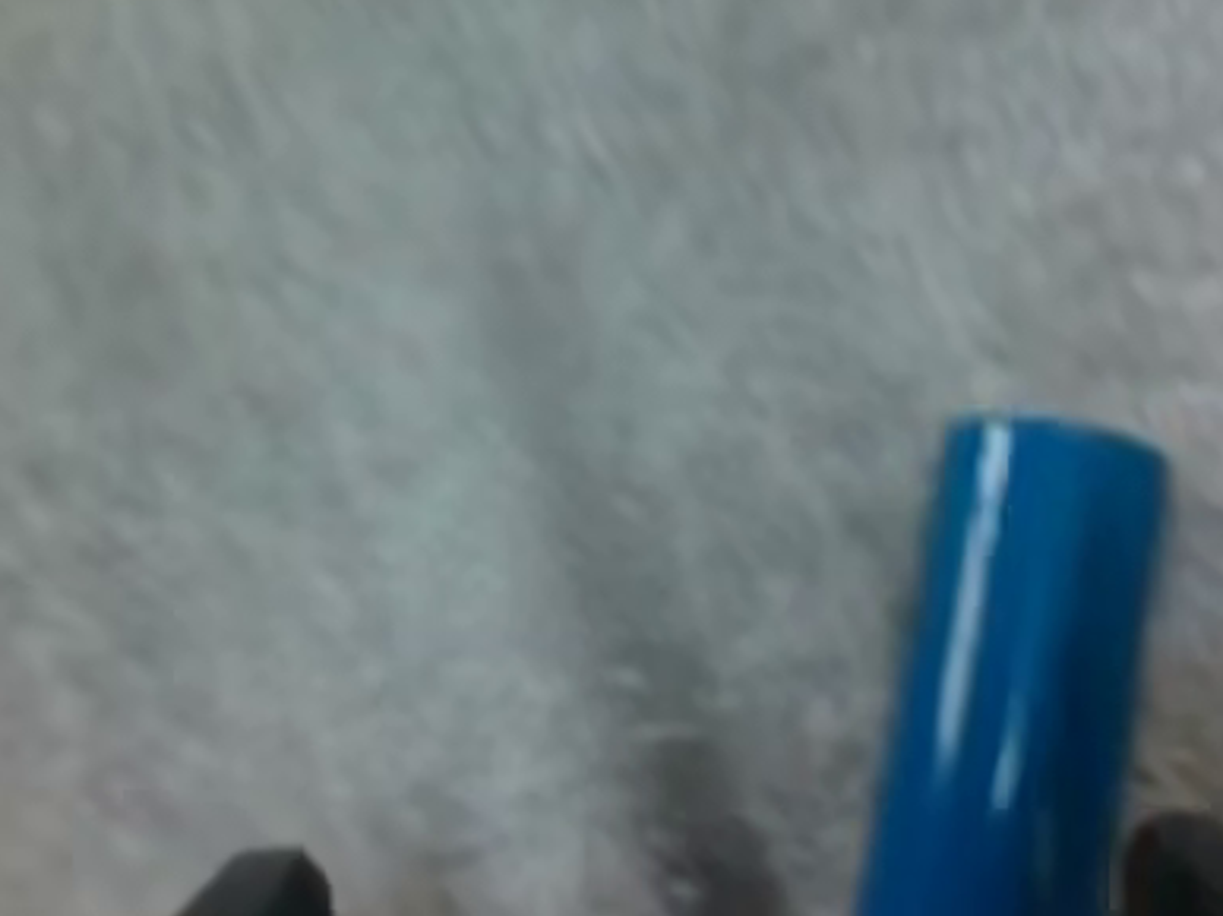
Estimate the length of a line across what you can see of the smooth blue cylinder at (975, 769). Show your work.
True span ~ 1.7 cm
Endpoints: (887, 757), (1118, 789)
Span in pixels = sqrt((1118 - 887)**2 + (789 - 757)**2) = 233 px
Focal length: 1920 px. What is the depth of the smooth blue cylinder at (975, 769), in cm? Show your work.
Distance = focal length * true span / span in pixels = 1920 * 1.7 / 233 = 14.0 cm
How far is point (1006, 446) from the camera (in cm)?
14.8
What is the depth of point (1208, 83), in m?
0.166
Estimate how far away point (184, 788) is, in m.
0.175
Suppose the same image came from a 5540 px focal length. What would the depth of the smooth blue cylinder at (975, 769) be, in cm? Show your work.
Distance = focal length * true span / span in pixels = 5540 * 1.7 / 233 = 40.4 cm
